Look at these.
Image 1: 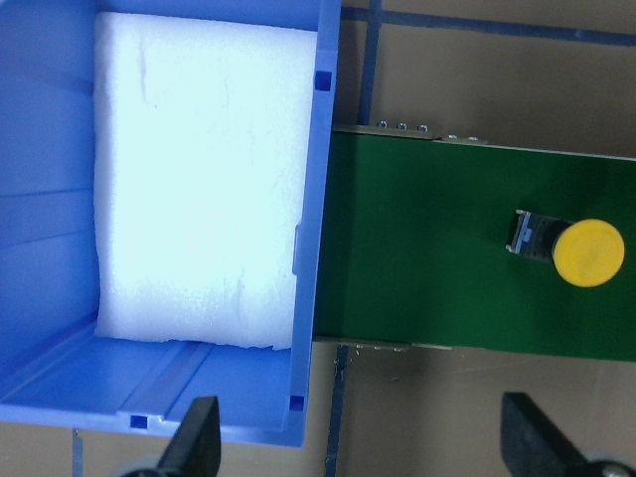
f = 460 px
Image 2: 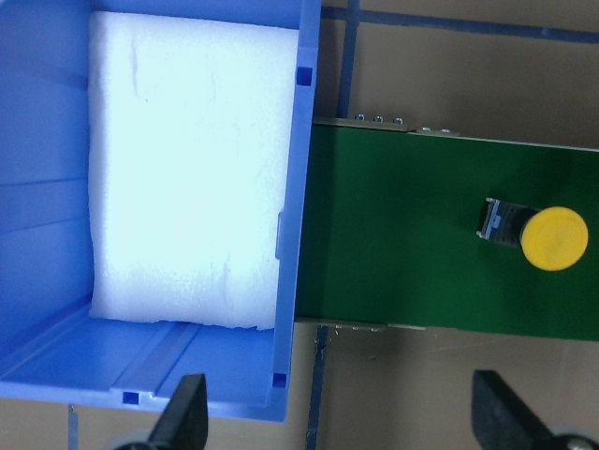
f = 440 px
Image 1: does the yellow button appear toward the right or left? right
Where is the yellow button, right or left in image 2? right
